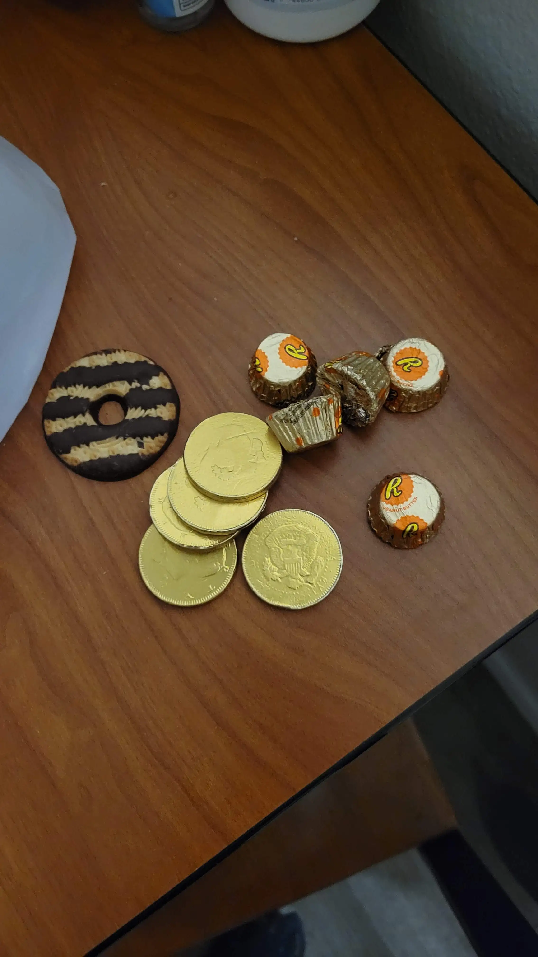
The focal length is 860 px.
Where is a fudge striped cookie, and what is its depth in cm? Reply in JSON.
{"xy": [122, 436], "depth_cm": 35.0}
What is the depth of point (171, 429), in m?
0.351
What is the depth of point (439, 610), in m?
0.330
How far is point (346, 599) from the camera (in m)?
0.332
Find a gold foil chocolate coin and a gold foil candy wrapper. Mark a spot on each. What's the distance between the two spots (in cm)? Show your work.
Gold foil chocolate coin: at (292, 559), depth ~ 33.4 cm
Gold foil candy wrapper: at (406, 510), depth ~ 32.6 cm
Difference across the image ~ 4.7 cm
Depth difference = 33.4 - 32.6 = 0.8 cm
Distance = sqrt(difference across the image**2 + depth difference**2) = sqrt(4.7**2 + 0.8**2) = 4.8 cm
